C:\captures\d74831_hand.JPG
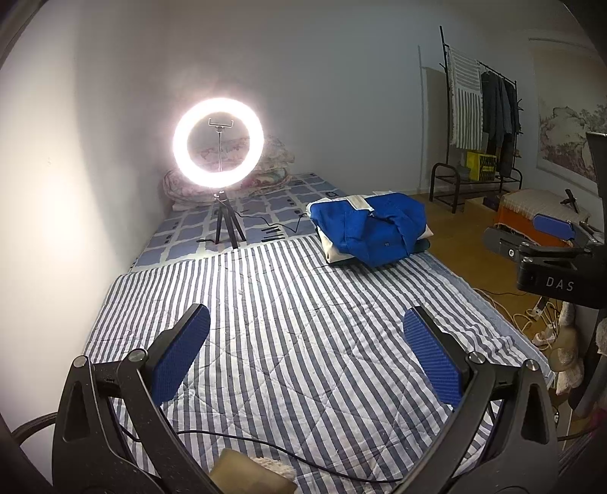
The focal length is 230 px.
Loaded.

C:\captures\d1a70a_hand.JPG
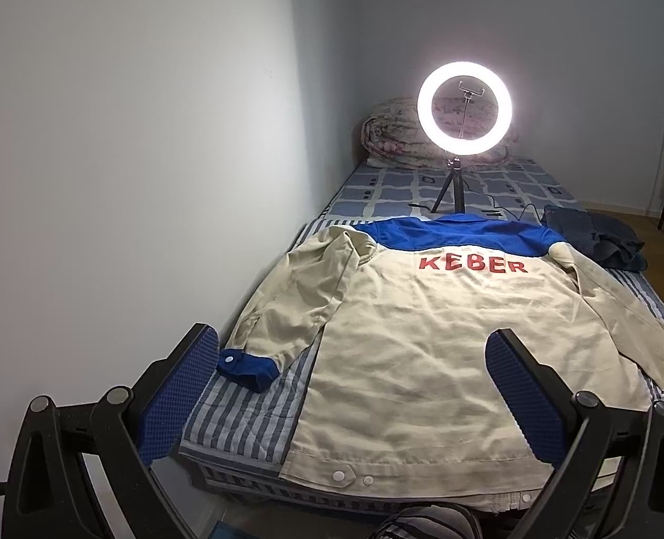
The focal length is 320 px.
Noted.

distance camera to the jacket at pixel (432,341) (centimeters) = 53
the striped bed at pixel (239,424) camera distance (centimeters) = 42
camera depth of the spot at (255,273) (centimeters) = 70
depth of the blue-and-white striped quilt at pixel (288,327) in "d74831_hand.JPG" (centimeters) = 44
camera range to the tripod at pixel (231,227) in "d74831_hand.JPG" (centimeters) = 76
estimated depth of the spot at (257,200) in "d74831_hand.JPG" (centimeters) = 122
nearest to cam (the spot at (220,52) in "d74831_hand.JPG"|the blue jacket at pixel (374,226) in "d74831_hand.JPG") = blue jacket at pixel (374,226) in "d74831_hand.JPG"
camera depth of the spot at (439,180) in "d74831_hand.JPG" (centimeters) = 187
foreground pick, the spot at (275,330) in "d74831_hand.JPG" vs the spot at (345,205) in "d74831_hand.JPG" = spot at (275,330) in "d74831_hand.JPG"
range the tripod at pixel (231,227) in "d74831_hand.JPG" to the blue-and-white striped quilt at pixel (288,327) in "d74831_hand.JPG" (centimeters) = 44
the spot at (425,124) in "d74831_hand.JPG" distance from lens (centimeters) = 184
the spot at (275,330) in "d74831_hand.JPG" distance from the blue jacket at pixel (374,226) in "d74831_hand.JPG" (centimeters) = 35
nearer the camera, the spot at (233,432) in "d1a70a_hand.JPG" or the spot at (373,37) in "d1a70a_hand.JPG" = spot at (233,432) in "d1a70a_hand.JPG"
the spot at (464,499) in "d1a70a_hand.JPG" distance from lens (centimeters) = 29
